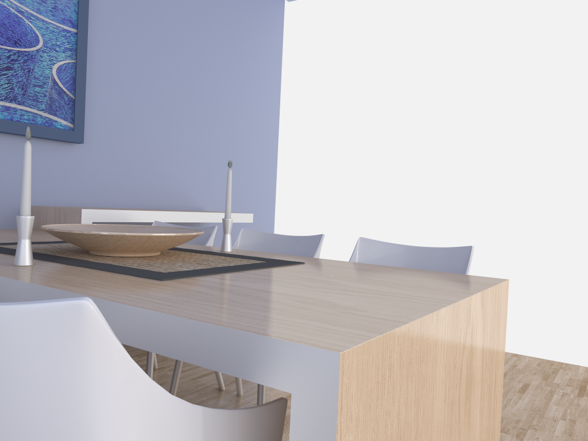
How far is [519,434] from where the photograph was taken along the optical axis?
2.11m

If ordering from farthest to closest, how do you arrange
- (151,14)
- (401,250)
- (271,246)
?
1. (151,14)
2. (271,246)
3. (401,250)

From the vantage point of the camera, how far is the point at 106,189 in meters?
3.04

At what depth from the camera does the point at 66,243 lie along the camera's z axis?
6.20 feet

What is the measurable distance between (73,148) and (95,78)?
0.44 metres

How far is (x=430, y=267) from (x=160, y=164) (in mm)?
2119

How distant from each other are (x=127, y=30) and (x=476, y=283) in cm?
267

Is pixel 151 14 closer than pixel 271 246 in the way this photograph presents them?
No

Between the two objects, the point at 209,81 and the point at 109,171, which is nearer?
the point at 109,171

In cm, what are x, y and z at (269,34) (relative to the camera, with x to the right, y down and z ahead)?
(-20, -156, 427)

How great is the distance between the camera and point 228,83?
388 cm

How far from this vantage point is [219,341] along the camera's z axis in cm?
74

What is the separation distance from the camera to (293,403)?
664 mm

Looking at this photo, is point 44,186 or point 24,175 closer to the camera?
point 24,175

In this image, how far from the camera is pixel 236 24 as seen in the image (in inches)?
154

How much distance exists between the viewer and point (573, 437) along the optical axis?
6.90ft

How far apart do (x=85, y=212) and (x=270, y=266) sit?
1331mm

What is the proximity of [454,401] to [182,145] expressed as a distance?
2.85 m

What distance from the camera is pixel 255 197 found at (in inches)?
167

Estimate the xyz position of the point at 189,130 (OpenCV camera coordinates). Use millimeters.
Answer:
(-732, -631, 3575)

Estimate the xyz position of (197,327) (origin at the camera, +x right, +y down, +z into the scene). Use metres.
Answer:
(-0.14, 0.16, 0.76)

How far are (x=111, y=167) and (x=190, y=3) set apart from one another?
1318mm

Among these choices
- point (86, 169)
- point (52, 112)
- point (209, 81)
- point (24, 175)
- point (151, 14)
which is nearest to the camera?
point (24, 175)
